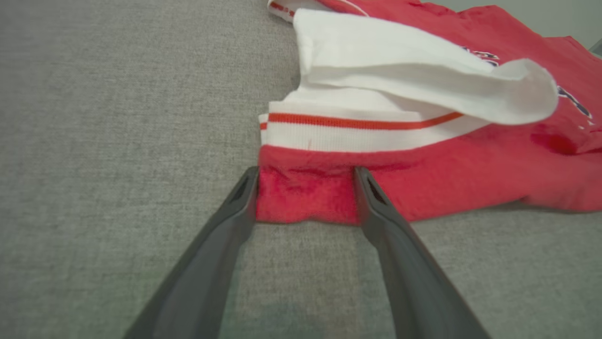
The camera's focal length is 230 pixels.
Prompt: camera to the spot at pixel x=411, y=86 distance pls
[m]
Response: 0.102m.

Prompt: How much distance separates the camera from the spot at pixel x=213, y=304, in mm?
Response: 61mm.

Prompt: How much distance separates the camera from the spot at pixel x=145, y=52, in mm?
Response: 129mm.

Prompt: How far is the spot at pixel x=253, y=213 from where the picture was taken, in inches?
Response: 3.5in.

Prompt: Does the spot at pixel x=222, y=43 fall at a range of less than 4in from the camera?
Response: No.

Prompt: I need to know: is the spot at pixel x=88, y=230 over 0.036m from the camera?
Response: Yes.

